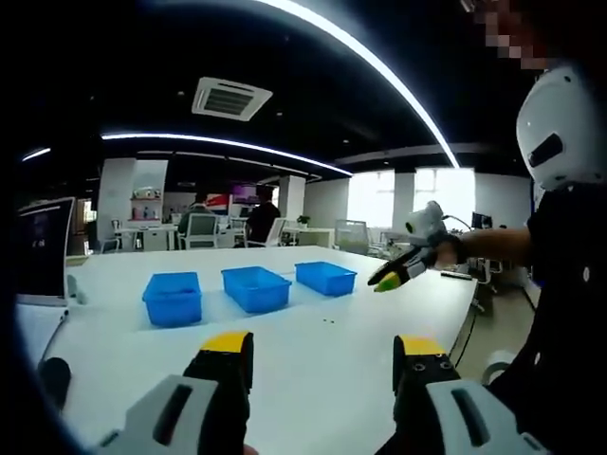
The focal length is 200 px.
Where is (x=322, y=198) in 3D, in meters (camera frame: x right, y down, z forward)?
(0.193, -1.107, 4.982)

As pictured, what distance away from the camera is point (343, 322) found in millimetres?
366

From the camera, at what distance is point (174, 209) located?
12.363 ft

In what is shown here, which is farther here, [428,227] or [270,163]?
[270,163]

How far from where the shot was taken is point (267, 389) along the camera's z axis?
0.589ft

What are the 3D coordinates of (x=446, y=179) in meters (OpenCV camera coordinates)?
(2.727, -1.307, 3.370)

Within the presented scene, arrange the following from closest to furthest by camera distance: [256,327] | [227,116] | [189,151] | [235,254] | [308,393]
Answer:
[308,393] → [256,327] → [235,254] → [227,116] → [189,151]

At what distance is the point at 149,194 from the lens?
8.810ft

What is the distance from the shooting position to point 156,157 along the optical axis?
2.94 m

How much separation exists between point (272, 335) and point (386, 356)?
7.23 inches

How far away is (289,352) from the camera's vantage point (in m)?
0.26

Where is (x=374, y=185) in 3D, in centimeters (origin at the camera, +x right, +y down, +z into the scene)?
(138.7, -134.4, 444.3)

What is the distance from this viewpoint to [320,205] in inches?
198.20

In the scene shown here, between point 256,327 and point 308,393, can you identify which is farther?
point 256,327

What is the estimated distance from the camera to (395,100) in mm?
1940

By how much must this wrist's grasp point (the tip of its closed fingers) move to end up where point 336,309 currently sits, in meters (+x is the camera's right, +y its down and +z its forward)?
(0.050, 0.100, 0.306)

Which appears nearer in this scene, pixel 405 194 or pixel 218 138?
pixel 218 138

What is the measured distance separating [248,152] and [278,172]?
107.3 centimetres

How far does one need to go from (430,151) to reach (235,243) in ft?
12.37

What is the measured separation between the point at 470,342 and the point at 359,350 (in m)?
1.78

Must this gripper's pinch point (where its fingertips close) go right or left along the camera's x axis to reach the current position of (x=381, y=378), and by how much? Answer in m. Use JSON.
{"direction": "right", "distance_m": 0.088}

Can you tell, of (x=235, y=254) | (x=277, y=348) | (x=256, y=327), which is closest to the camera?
(x=277, y=348)

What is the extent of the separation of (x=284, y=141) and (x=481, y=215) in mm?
4044

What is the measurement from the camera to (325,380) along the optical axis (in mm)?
203

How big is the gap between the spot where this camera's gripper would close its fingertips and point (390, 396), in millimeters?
164

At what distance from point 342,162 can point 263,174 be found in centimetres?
203.1

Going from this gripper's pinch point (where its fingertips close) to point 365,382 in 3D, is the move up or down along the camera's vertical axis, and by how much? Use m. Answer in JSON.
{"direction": "down", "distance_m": 0.123}
